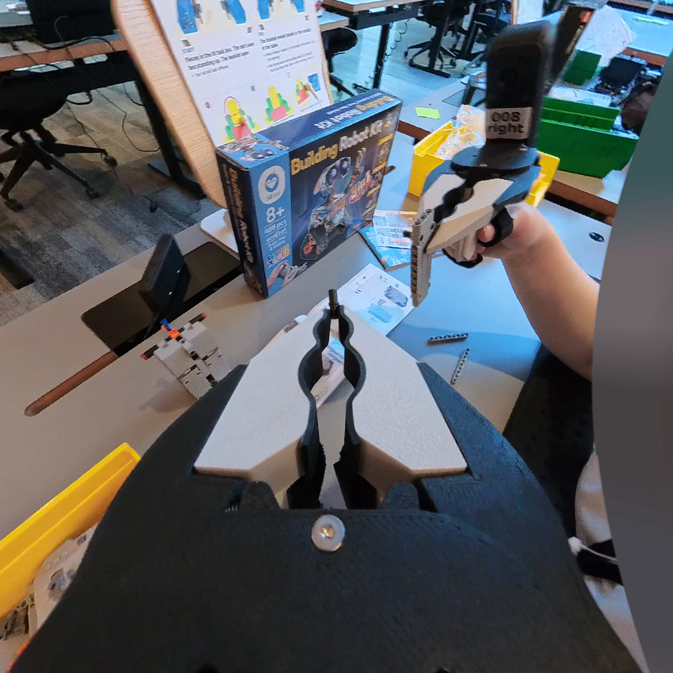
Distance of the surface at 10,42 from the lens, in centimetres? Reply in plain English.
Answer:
Seen from the camera, the surface at 10,42 lies at a depth of 96.3 cm.
